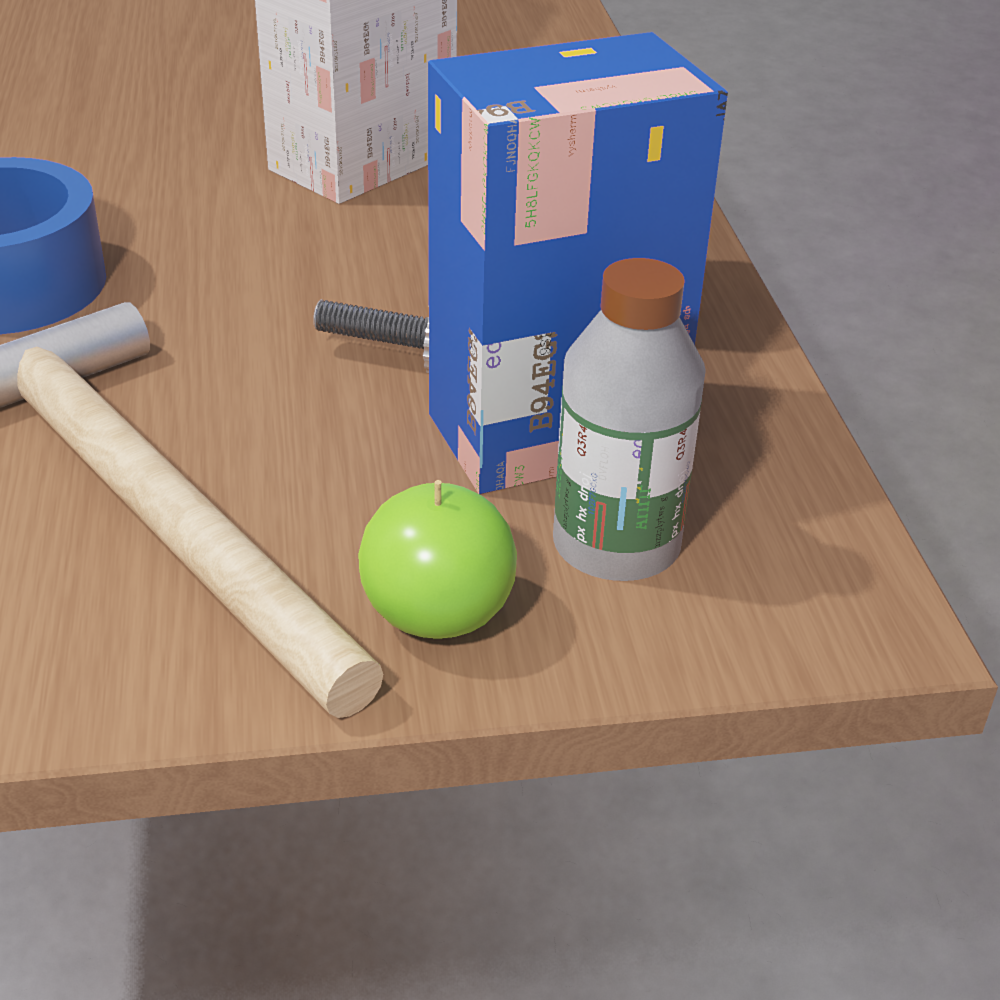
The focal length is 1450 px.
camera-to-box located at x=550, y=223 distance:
560 millimetres
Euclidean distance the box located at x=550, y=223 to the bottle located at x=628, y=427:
87 millimetres
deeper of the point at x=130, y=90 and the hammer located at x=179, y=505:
The point at x=130, y=90
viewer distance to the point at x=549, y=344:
595 millimetres
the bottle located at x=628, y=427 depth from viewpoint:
542 millimetres
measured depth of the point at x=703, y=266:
602 millimetres
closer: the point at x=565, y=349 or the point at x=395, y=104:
The point at x=565, y=349
